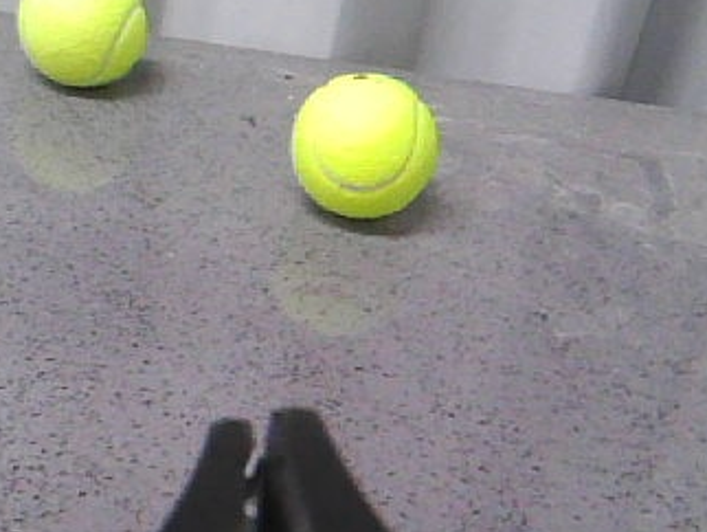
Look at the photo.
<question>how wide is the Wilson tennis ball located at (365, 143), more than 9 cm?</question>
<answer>No.</answer>
